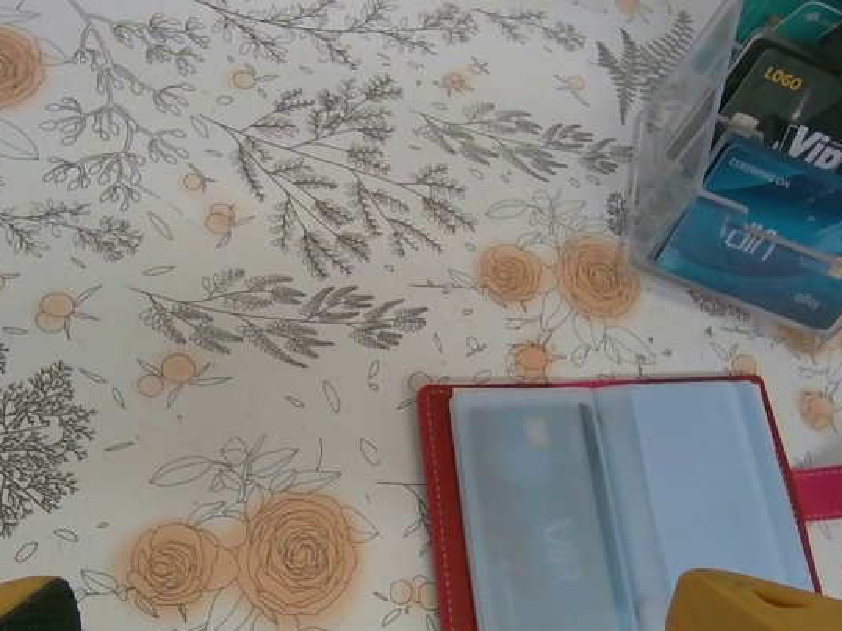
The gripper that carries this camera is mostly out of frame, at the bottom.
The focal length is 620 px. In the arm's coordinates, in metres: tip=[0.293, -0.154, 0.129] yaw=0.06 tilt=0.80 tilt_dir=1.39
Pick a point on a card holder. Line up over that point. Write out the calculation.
Card holder: pixel (615, 525)
Where the gripper would land: (288, 597)
Offset right in the picture: about 0.122 m
Offset up in the picture: about 0.024 m
Picture right, in the arm's axes = (cos(yaw), sin(yaw)) = (cos(0.06), sin(0.06)) = (0.998, 0.060)
Picture up, in the arm's axes = (-sin(yaw), cos(yaw)) = (-0.060, 0.998)
Move = offset right * picture right + offset up * picture up = 0.122 * (0.998, 0.060) + 0.024 * (-0.060, 0.998) = (0.120, 0.031) m
Goal = tip + move = (0.293, -0.154) + (0.120, 0.031) = (0.413, -0.123) m
Distance to move = sqrt(0.120^2 + 0.031^2) = 0.124 m
Already lined up (within 0.02 m)? 0.124 >= 0.02, so no
